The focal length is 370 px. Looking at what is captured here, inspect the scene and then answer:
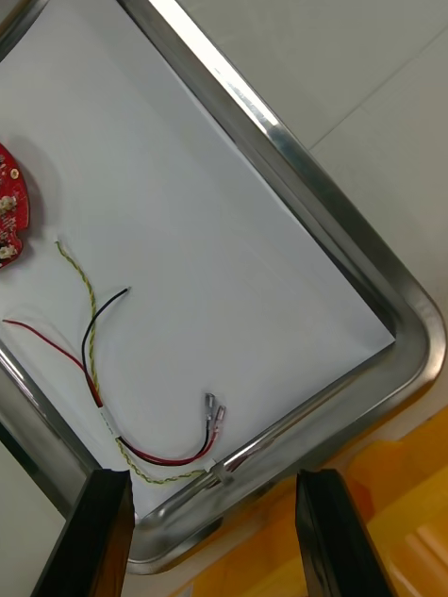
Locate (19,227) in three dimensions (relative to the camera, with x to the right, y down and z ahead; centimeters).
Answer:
(-13.2, -4.5, 23.5)

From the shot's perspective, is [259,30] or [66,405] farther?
[66,405]

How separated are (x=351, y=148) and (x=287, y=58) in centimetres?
6.5

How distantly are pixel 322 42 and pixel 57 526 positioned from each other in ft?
1.233

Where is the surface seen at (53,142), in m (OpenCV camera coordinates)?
(-0.111, -0.101, 0.239)

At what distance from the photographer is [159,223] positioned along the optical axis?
23.6 centimetres

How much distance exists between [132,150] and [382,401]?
210mm

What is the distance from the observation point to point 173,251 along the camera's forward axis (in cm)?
23.7

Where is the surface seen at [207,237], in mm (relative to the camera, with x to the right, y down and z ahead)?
(-10, -38, 233)

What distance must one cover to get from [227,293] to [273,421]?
0.088m

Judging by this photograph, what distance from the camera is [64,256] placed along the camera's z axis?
246 millimetres

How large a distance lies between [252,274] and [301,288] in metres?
0.031

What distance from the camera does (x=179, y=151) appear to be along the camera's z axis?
0.230 m

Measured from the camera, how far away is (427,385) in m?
0.199

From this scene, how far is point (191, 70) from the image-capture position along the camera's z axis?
0.209m

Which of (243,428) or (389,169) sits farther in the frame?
(243,428)

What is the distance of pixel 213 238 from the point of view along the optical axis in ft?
0.765

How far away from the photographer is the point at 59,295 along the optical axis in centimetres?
25.0

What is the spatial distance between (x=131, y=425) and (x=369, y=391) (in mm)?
156

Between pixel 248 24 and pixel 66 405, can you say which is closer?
pixel 248 24

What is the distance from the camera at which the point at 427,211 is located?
0.725 ft
